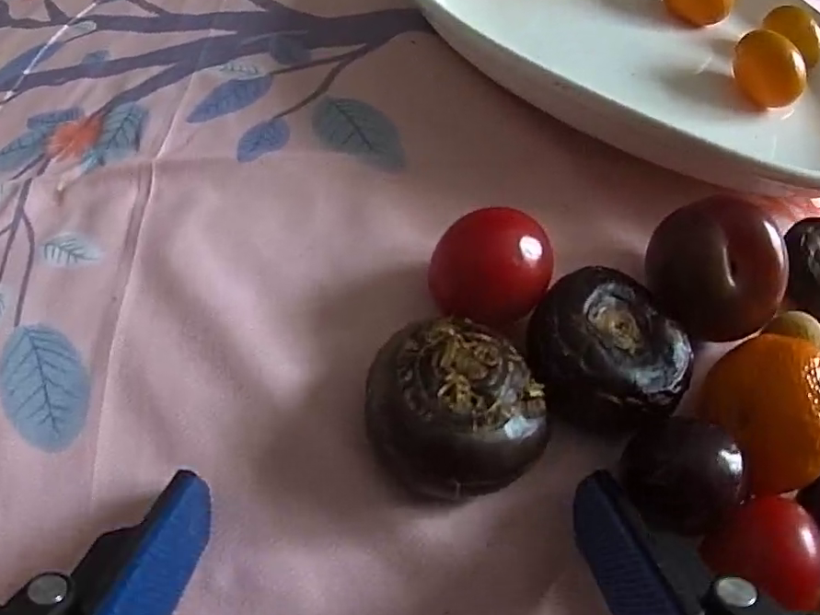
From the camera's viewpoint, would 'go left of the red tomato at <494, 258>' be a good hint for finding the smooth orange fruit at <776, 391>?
no
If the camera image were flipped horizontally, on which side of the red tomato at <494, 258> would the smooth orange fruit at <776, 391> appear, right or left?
left
